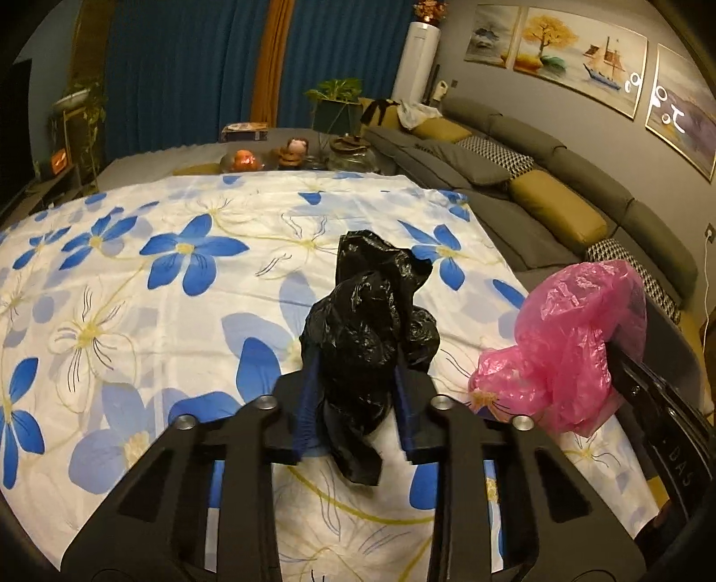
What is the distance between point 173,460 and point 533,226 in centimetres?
157.3

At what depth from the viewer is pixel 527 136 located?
1.49m

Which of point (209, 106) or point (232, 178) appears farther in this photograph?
point (209, 106)

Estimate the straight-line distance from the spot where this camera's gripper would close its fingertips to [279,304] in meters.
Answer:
0.07

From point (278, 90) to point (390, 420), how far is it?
120.70 inches

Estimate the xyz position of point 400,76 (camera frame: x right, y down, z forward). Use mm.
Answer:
(509, -2326, 2351)

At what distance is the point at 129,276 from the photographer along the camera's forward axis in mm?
164

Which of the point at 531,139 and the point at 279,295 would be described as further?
the point at 531,139

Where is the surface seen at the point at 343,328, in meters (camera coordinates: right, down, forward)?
(-0.004, 0.016, 0.103)

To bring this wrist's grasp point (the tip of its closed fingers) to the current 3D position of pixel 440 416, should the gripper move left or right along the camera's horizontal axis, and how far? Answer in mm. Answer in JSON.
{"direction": "right", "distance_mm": 26}

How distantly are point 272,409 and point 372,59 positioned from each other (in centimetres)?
336.6

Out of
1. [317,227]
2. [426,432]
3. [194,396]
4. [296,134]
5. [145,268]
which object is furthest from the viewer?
[296,134]

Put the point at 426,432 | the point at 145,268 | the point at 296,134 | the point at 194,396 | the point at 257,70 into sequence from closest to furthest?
the point at 426,432 → the point at 194,396 → the point at 145,268 → the point at 296,134 → the point at 257,70

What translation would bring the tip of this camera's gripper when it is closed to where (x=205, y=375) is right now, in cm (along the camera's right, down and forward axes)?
(-8.4, 1.6, 0.1)

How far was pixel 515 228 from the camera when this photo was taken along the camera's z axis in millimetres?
1103

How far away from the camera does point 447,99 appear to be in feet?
7.24

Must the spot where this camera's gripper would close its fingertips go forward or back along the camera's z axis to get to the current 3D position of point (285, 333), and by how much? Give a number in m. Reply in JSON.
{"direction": "forward", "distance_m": 0.035}

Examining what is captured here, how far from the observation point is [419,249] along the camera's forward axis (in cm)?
26.7

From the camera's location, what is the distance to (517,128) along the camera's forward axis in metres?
1.56

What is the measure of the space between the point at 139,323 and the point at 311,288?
5.08 inches

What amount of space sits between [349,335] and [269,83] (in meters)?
3.03

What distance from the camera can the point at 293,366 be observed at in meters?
0.15

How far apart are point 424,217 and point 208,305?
0.849ft

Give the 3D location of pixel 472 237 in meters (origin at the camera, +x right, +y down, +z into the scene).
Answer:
(0.147, -0.059, 0.315)

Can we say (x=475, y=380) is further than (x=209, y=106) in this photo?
No

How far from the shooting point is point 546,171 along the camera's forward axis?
1414 mm

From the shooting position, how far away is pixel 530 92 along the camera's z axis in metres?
1.46
